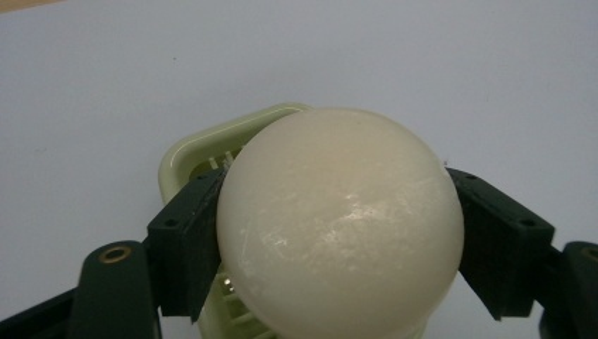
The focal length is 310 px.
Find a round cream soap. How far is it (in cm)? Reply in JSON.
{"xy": [342, 218], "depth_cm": 6.9}
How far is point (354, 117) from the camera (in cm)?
8.3
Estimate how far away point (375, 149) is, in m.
0.077
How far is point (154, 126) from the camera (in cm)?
18.8
